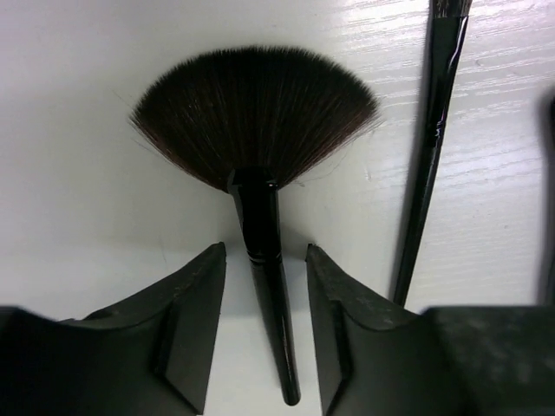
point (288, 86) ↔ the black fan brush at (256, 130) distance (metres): 0.018
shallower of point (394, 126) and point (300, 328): point (394, 126)
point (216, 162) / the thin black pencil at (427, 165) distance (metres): 0.076
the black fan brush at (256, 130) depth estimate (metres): 0.114
